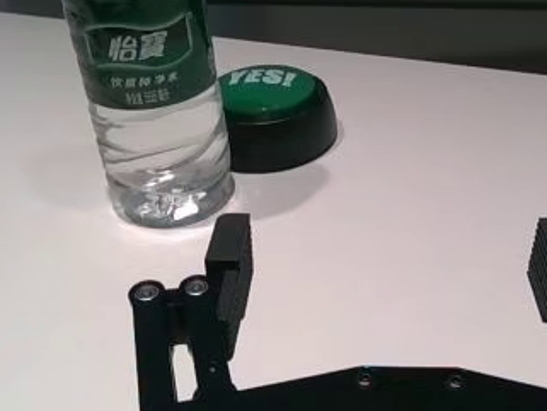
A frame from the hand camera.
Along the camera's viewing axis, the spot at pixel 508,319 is 27.3 cm out.
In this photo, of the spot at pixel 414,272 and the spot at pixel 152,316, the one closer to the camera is the spot at pixel 152,316.
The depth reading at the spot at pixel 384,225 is 33.1 cm.
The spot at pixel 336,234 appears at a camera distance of 32.7 cm.
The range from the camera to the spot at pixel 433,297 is 28.7 cm.
